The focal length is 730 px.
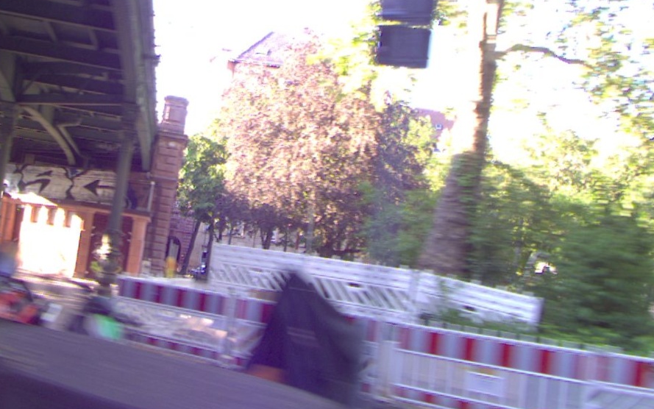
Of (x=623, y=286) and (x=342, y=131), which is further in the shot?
(x=342, y=131)

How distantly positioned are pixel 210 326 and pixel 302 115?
2334cm

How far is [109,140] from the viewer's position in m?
28.4

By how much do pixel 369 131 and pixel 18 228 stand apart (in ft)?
57.5

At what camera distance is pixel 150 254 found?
29207mm

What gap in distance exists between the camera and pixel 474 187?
1503 cm

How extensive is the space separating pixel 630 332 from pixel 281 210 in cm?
2334

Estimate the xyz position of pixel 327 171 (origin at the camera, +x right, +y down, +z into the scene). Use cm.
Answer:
(-4, -165, 3883)

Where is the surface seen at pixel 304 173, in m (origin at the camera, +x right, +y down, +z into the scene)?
(-1.08, -1.39, 33.88)

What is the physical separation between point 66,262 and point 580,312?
19.7 metres

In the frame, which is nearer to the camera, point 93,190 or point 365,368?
point 365,368

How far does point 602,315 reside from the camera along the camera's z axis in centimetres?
1249

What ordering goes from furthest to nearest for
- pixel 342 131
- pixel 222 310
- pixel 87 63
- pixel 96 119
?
pixel 342 131
pixel 96 119
pixel 87 63
pixel 222 310

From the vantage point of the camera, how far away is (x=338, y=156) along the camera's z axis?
36822 mm

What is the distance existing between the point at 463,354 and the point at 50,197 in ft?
88.4

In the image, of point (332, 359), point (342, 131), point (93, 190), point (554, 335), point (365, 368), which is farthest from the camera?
point (342, 131)

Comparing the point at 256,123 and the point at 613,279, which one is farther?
the point at 256,123

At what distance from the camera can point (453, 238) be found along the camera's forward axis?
49.0ft

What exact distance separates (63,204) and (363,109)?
15000 mm

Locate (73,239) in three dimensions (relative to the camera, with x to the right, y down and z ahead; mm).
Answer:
(-9558, 1252, 26364)

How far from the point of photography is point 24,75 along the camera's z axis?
1861 cm

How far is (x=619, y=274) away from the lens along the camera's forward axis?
40.9ft

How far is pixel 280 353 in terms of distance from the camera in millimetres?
4032
